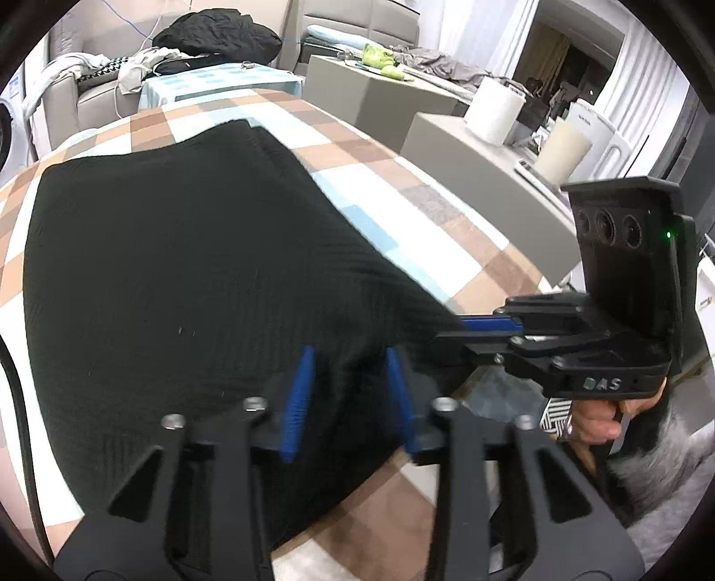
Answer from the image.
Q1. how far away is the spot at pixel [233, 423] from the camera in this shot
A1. 7 centimeters

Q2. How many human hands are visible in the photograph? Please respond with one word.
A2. One

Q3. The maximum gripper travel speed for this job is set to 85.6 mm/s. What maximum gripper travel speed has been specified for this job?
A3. The specified maximum gripper travel speed is 85.6 mm/s.

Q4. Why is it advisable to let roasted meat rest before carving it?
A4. Resting allows the juices to redistribute, so that less liquid is lost when the meat is carved.

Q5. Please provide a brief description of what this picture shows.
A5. The picture shows a black ribbed fabric item spread on a table with a checked covering, with gripper equipment in the foreground and a furnished room behind.

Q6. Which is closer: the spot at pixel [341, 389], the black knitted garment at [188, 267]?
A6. The spot at pixel [341, 389]

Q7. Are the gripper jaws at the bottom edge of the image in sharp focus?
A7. No, the jaws at the bottom edge appear blurred.

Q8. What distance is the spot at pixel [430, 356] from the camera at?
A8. 15 centimeters

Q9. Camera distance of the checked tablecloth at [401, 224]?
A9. 29 centimeters

